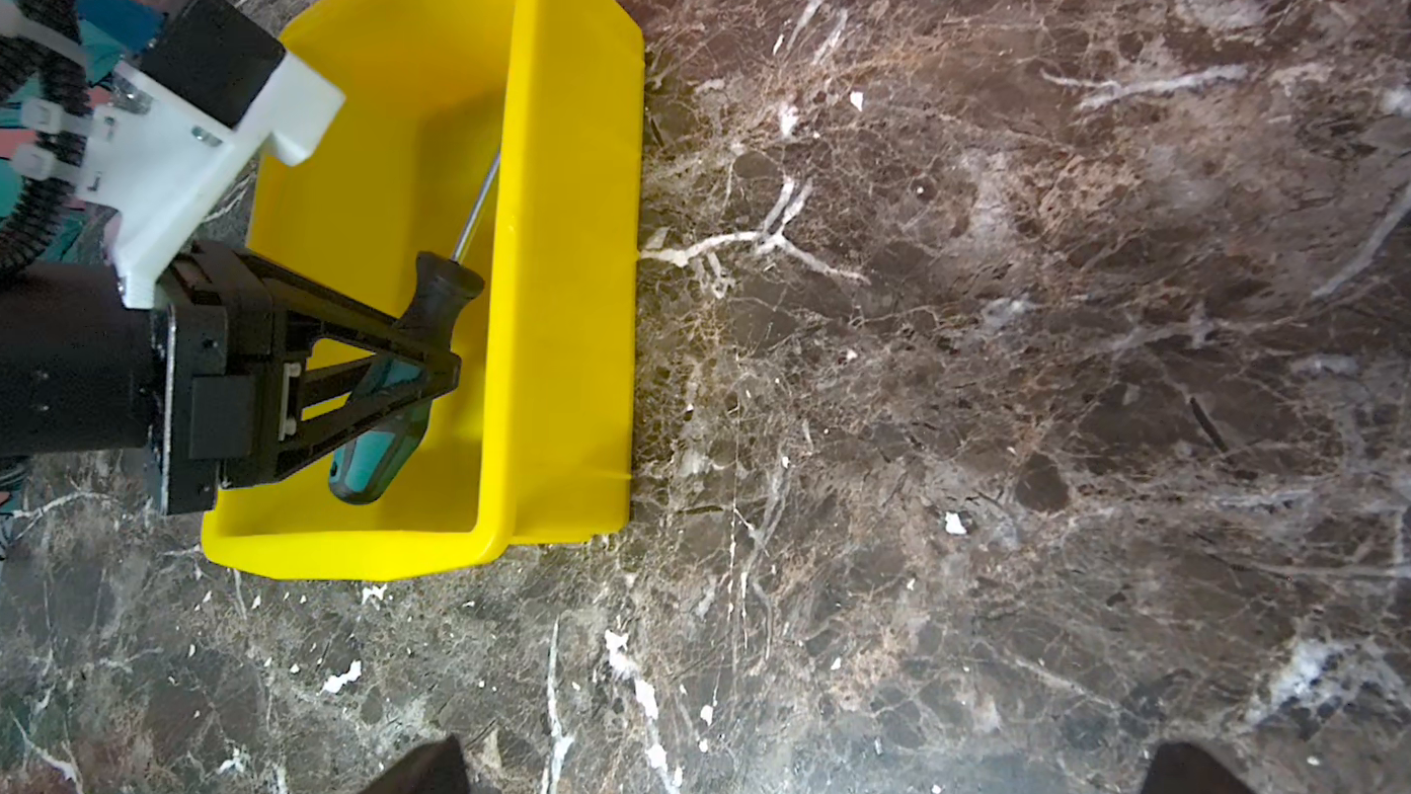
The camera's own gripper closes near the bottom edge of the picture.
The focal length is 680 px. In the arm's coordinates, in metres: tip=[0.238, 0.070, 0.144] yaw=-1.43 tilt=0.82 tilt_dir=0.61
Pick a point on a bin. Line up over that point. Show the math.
Bin: pixel (562, 236)
Spot straight below the gripper: (991, 657)
Offset right in the picture ≈ -0.137 m
Offset up in the picture ≈ 0.137 m
Picture right, in the arm's axes = (cos(yaw), sin(yaw)) = (cos(-1.43), sin(-1.43)) = (0.140, -0.990)
Picture up, in the arm's axes = (-sin(yaw), cos(yaw)) = (0.990, 0.140)
Move = offset right × picture right + offset up × picture up = -0.137 × (0.140, -0.990) + 0.137 × (0.990, 0.140) = (0.116, 0.155) m
Goal = tip + move = (0.238, 0.070) + (0.116, 0.155) = (0.354, 0.225) m
Distance to move = √(0.116² + 0.155²) = 0.194 m
Already lined up (within 0.02 m)? 0.194 ≥ 0.02, so no
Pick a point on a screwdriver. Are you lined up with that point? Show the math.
Screwdriver: pixel (441, 294)
Spot straight below the gripper: (991, 657)
Offset right in the picture ≈ -0.211 m
Offset up in the picture ≈ 0.129 m
Picture right, in the arm's axes = (cos(yaw), sin(yaw)) = (cos(-1.43), sin(-1.43)) = (0.140, -0.990)
Picture up, in the arm's axes = (-sin(yaw), cos(yaw)) = (0.990, 0.140)
Move = offset right × picture right + offset up × picture up = -0.211 × (0.140, -0.990) + 0.129 × (0.990, 0.140) = (0.098, 0.227) m
Goal = tip + move = (0.238, 0.070) + (0.098, 0.227) = (0.336, 0.297) m
Distance to move = √(0.098² + 0.227²) = 0.247 m
Lined up (within 0.02 m)? 0.247 ≥ 0.02, so no
